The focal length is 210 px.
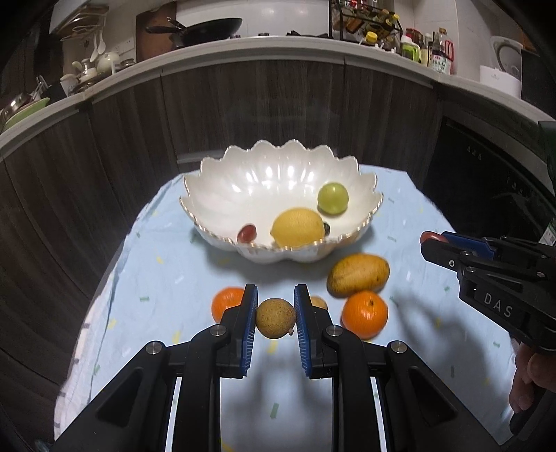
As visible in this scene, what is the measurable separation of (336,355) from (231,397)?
0.138 m

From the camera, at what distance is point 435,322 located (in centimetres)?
18.3

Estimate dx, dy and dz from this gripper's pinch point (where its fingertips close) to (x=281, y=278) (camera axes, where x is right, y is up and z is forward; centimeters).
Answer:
(0.7, -1.3, 11.4)

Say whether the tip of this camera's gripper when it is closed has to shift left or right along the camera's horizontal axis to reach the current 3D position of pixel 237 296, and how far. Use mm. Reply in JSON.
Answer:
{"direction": "left", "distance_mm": 36}

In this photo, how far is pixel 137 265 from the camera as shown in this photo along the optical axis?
0.249m

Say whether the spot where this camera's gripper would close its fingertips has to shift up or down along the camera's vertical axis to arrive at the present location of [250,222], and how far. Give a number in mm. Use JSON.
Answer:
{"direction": "up", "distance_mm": 56}

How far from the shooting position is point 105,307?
0.193 metres

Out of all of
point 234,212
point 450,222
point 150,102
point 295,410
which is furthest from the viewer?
point 450,222

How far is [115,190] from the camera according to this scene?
0.754 m

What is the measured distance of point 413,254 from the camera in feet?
0.860

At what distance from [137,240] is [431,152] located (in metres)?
0.955

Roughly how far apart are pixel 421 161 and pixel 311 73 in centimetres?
56.0

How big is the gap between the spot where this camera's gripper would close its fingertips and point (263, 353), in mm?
90

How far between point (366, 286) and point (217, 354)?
184 millimetres

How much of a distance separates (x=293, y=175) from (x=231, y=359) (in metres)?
0.364

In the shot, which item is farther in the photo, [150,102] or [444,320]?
[150,102]

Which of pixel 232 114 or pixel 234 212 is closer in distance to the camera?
pixel 234 212

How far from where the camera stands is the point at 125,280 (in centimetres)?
22.9

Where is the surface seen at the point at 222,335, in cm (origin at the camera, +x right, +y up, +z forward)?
(-2.1, -3.8, 7.5)

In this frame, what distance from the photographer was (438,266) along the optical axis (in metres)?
0.239

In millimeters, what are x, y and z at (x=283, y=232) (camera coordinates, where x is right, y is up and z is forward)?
(8, 5, 239)

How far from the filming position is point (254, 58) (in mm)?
471

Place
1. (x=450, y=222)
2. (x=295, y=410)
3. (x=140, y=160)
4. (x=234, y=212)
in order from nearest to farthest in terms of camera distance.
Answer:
(x=295, y=410) → (x=234, y=212) → (x=450, y=222) → (x=140, y=160)

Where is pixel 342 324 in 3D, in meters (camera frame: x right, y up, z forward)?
(0.068, -0.091, 0.199)

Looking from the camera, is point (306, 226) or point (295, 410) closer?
point (295, 410)

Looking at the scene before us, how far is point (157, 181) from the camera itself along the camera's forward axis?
2.460 feet

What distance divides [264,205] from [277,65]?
1.595 ft
